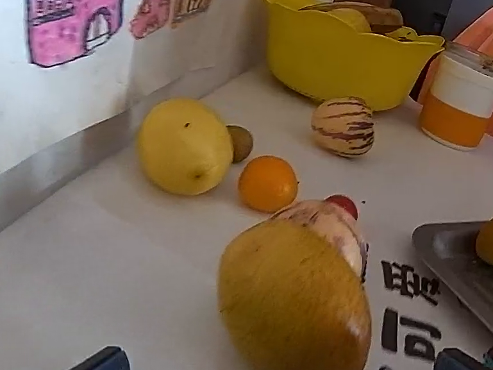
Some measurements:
Would a depth camera at this viewpoint give the yellow lemon at x=185, y=145 a greater depth reading than the large brown-yellow pear at x=294, y=306?
Yes
Would you need to add to the orange-white cup at x=461, y=104's x-coordinate to reach the centre's x?
No
To make the orange-white cup at x=461, y=104 as far from the camera as the striped melon at x=342, y=229, which way would the orange-white cup at x=461, y=104 need to move, toward the camera or away from the camera?
Toward the camera
Between the yellow lemon at x=185, y=145 and the large brown-yellow pear at x=294, y=306, which would min() with key set to pixel x return, the large brown-yellow pear at x=294, y=306 or the yellow lemon at x=185, y=145?
The yellow lemon
A tight bounding box around the orange-white cup at x=461, y=104 must grow to also include the striped melon at x=342, y=229. Which side edge has to be pushed outward, the right or left one?
Left
If this photo were cut into a left photo and a right photo, which one, right or left, would the striped melon at x=342, y=229 mostly be missing from?
Left
